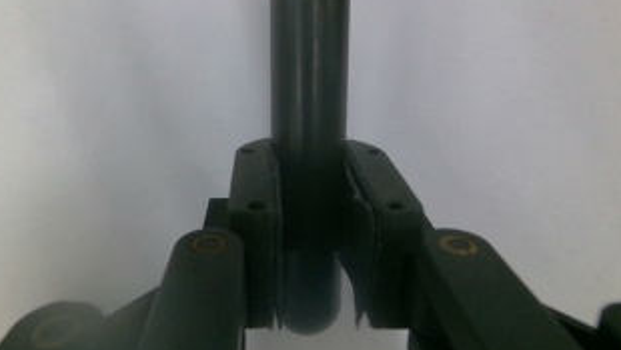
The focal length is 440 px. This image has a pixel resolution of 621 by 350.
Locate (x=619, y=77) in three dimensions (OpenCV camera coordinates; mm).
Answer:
(92, -30, 137)

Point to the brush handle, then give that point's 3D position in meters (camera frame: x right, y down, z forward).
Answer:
(309, 99), at (0.000, -0.014, 0.079)

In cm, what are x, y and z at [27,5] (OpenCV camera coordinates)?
(-8.9, -5.4, 12.6)

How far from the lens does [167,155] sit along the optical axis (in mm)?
131

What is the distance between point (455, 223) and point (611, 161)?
50 mm

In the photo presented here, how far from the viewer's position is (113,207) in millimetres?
132

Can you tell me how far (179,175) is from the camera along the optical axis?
13.2 centimetres

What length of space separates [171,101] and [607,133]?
0.434 feet

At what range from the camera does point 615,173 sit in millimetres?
139

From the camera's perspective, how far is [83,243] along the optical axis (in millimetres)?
132

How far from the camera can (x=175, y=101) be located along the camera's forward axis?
13.0 cm

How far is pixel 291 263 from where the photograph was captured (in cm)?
9.1

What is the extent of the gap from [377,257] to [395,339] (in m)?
0.078

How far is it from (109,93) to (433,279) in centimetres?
11.1

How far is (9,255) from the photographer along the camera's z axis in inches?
5.16
